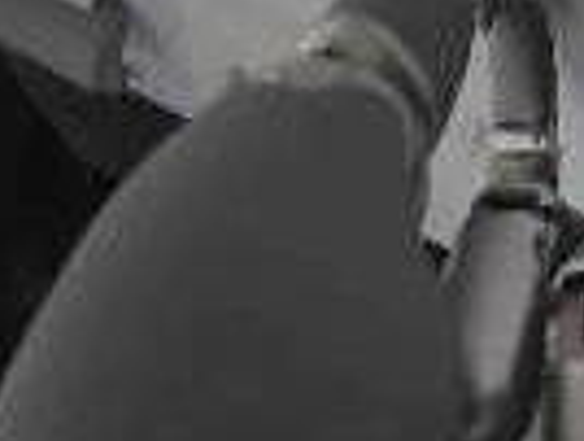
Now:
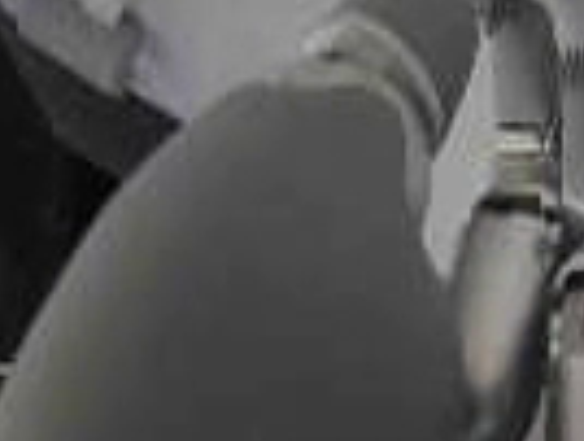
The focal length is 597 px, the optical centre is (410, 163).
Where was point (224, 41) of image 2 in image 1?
[217, 5]
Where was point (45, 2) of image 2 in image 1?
out of view
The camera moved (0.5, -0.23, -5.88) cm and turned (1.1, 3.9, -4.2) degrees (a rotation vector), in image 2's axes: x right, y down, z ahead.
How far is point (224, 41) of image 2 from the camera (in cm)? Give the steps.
In image 1: (217, 5)
Lens distortion: too large to triangulate
Depth ≈ 25.0 cm
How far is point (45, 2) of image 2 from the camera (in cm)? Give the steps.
In image 1: out of view, so can't triangulate
Depth ≈ 25.7 cm
